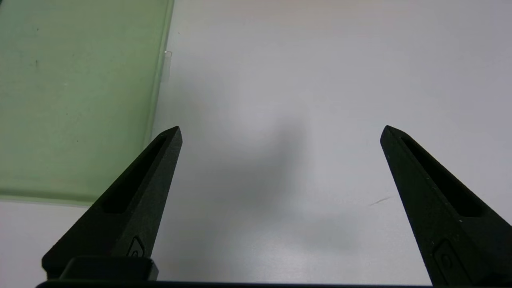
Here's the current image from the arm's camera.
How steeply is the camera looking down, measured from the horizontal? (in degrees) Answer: roughly 76 deg
